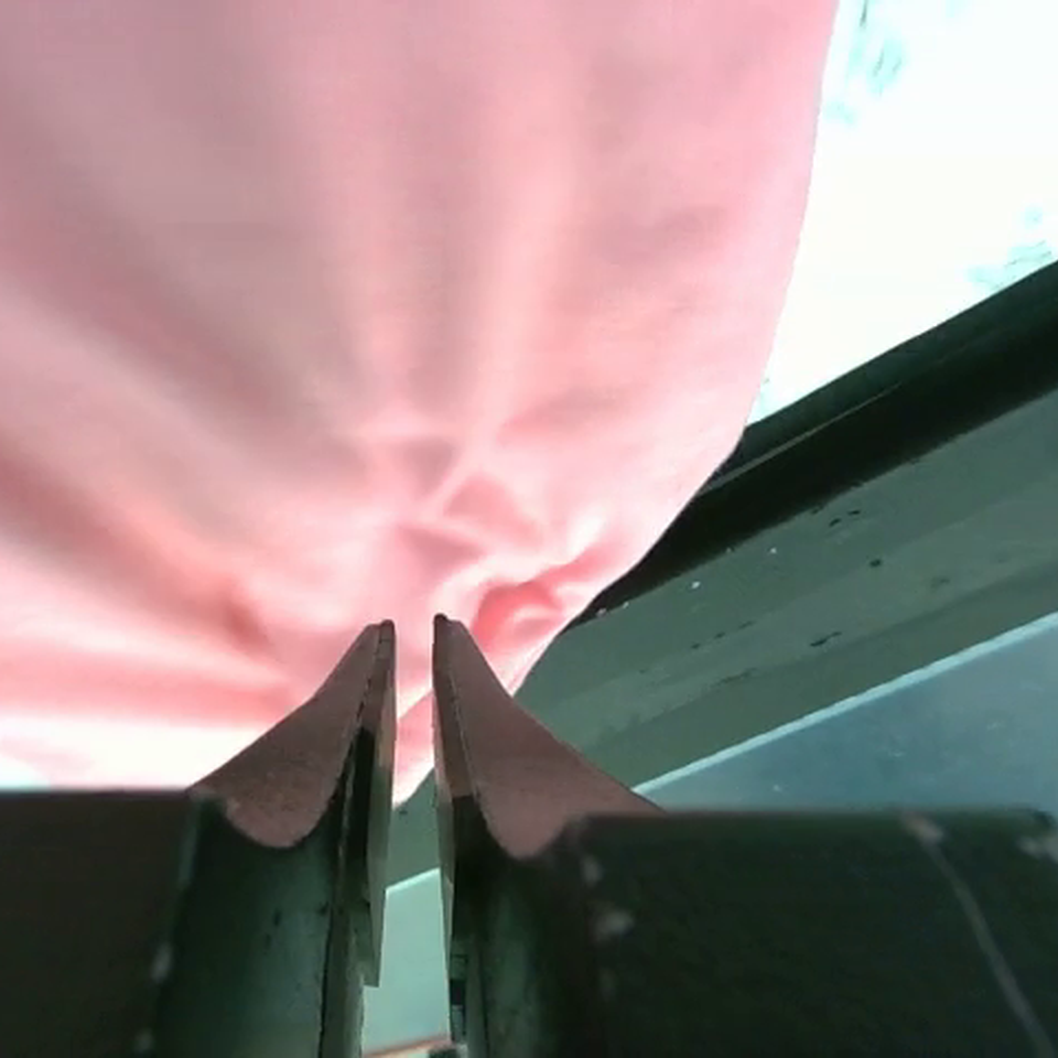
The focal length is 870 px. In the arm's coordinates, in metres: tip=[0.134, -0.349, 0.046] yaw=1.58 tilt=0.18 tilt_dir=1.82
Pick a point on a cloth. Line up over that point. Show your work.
Cloth: at (159, 342)
Going straight down, the gripper lands at: (385, 521)
Gap right in the picture ≈ -0.034 m
Gap up in the picture ≈ 0.042 m
Picture right, in the arm's axes = (cos(yaw), sin(yaw)) = (cos(1.58), sin(1.58)) = (-0.009, 1.000)
Picture up, in the arm's axes = (-sin(yaw), cos(yaw)) = (-1.000, -0.009)
Move = gap right · picture right + gap up · picture up = -0.034 · (-0.009, 1.000) + 0.042 · (-1.000, -0.009) = (-0.042, -0.034) m
Target = tip + move = (0.134, -0.349) + (-0.042, -0.034) = (0.092, -0.383) m
Distance to move = √((-0.042)² + (-0.034)²) = 0.054 m
Lined up before the move (within 0.02 m)? 0.054 ≥ 0.02, so no
